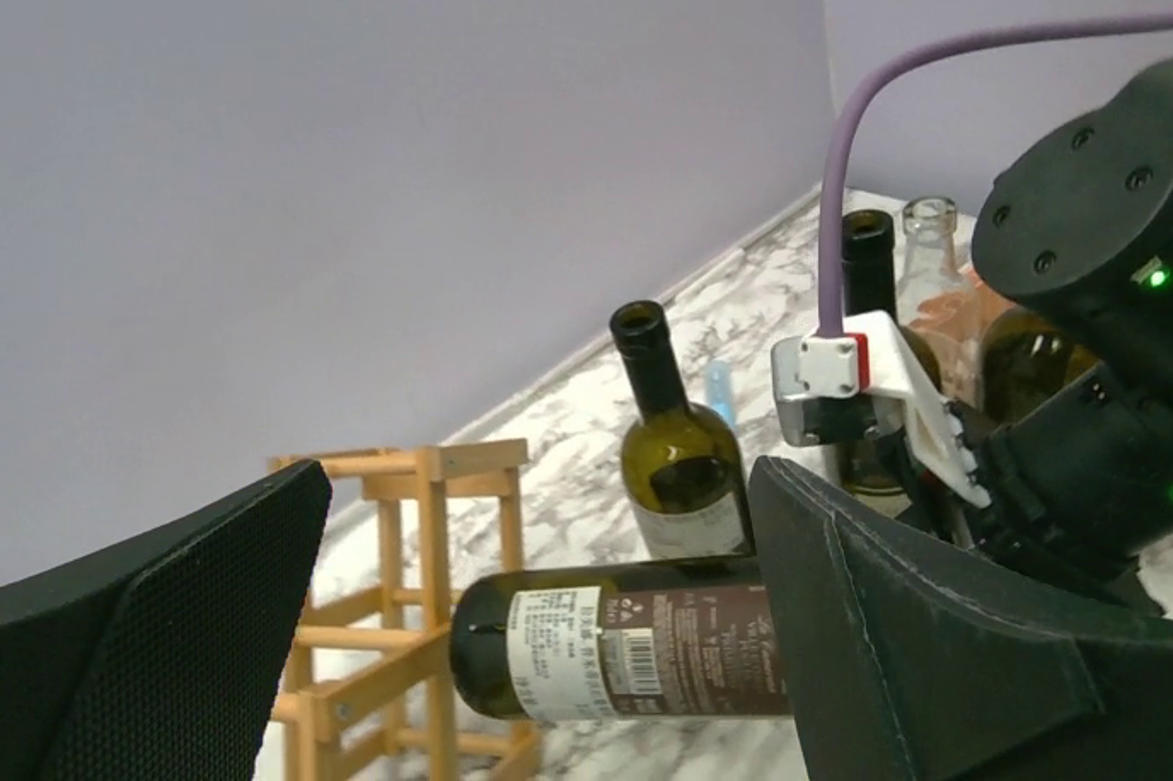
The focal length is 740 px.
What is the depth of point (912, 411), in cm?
24.5
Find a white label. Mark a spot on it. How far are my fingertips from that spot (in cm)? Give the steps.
Where the fingertips would meet: at (536, 474), depth ≈ 14.9 cm
White label: at (553, 657), depth ≈ 34.0 cm
Ahead = object depth - fingertip depth = 34.0 - 14.9 = 19.1 cm
Right of the fingertips ≈ -0.2 cm
Down from the fingertips ≈ 10.9 cm
Total distance = √(ahead² + right² + down²) = √(19.1² + (-0.2)² + 10.9²) = 22.0 cm
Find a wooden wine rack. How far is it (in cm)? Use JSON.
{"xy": [428, 474], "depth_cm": 43.1}
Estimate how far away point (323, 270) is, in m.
0.688
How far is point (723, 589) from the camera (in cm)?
32.1
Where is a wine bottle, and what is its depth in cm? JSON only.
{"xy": [870, 278], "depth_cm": 39.0}
